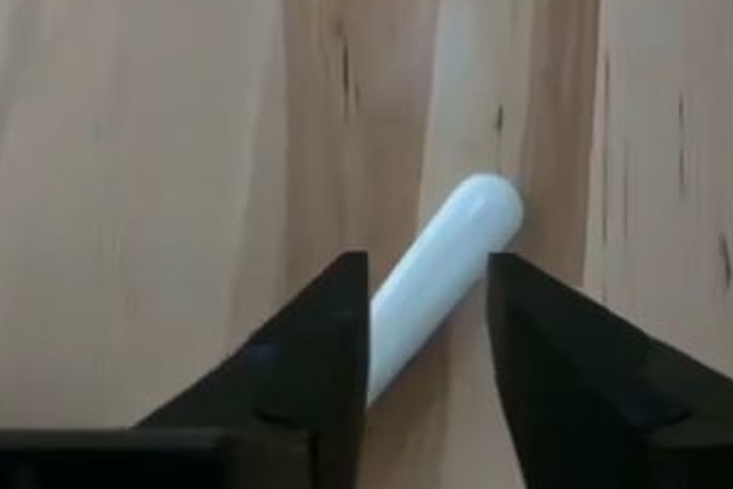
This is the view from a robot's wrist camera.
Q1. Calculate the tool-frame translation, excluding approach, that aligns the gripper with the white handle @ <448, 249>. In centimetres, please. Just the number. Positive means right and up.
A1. 0.8, -2.3

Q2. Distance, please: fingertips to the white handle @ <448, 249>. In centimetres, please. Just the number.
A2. 6.2

